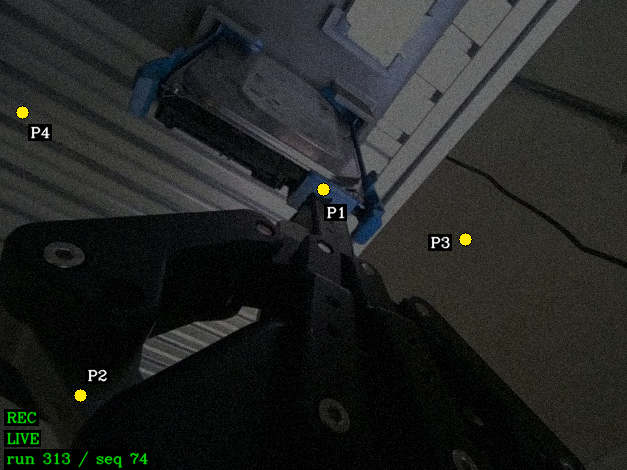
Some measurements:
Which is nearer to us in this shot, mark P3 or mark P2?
mark P2
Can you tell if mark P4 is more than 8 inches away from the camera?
yep
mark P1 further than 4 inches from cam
yep
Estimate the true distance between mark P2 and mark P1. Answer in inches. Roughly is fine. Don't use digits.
five inches
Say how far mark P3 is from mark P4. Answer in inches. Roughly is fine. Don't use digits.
fifty-one inches
